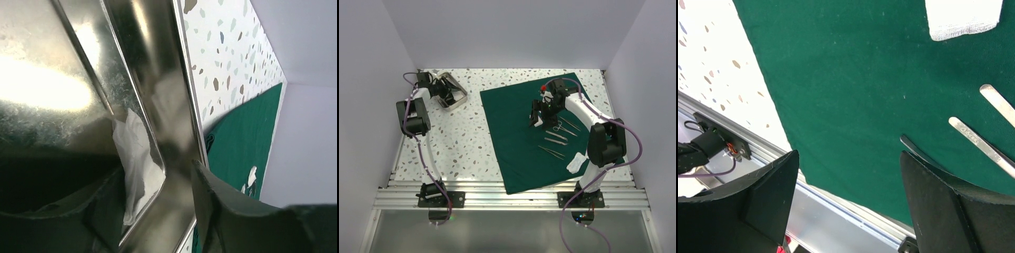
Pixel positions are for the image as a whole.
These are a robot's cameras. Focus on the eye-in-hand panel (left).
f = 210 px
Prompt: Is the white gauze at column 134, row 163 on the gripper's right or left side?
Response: left

